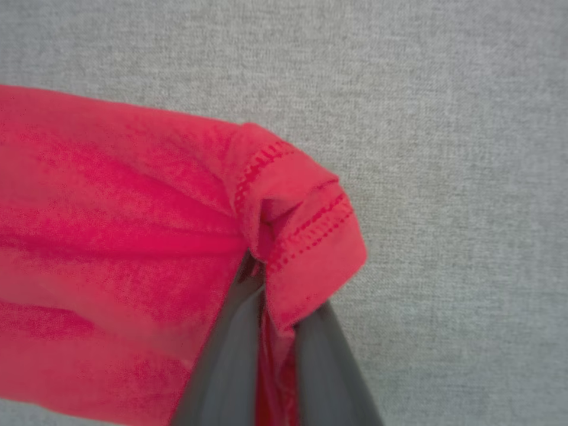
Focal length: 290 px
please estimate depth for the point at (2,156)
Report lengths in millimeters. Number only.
111

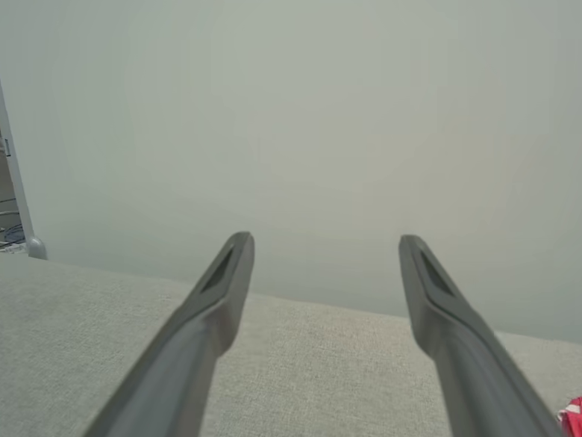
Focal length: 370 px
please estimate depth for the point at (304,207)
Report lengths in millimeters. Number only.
634

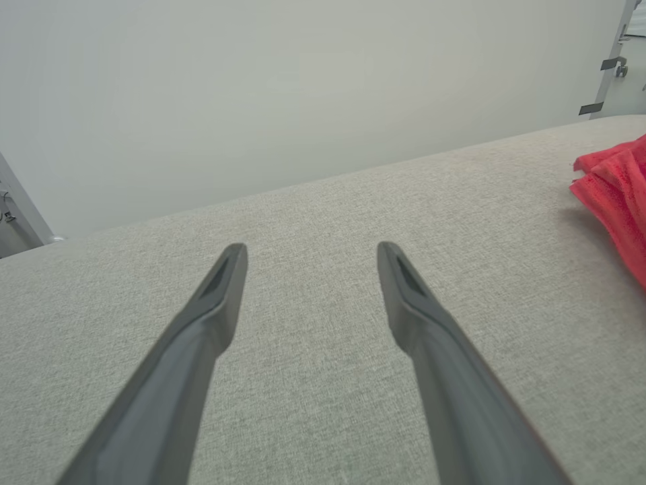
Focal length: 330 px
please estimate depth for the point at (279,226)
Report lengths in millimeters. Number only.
319

